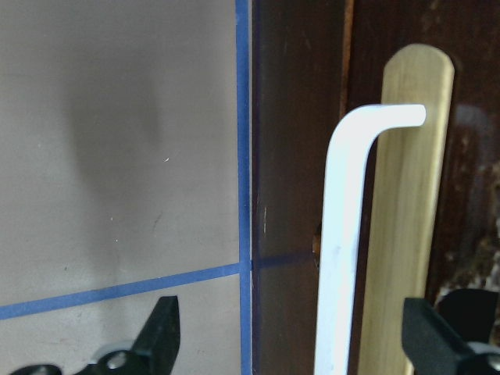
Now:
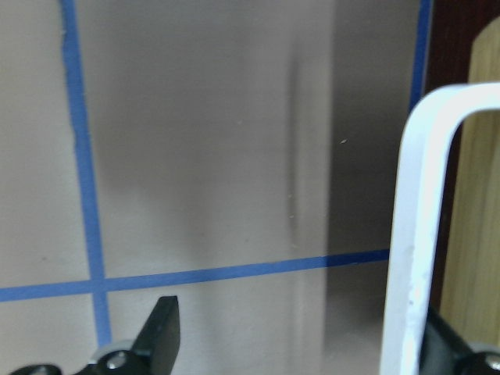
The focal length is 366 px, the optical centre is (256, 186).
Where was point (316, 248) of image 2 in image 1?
[149, 270]
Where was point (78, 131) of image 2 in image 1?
out of view
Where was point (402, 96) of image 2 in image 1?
[227, 111]
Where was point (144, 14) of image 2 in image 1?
out of view
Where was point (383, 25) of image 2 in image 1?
[195, 39]
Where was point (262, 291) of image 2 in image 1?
[93, 319]
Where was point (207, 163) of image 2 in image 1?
[4, 190]
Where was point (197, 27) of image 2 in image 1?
out of view
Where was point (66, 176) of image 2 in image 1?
out of view
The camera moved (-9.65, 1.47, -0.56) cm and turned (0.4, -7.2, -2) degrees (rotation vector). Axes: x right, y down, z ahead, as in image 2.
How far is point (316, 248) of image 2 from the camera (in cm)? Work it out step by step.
Match in image 1: (149, 270)
Lens distortion: small
Without the rotation = (149, 270) rotated by (-0.4, 7.2, 2) degrees = (194, 267)
Parallax in x = 194 - 316 = -122 px
Pixels from centre = 194 - 256 = -62 px
Depth = (focal length * move right - pixels from centre * move ahead) / parallax = (366 * (-9.65) - (-62) * (-0.56)) / (-122) = (-3531.9 - 34.72) / (-122) = -3566.62 / (-122) = 29.2 cm
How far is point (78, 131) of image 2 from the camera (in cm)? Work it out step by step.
Match in image 1: out of view, so can't triangulate
Estimated depth ≈ 23.2 cm
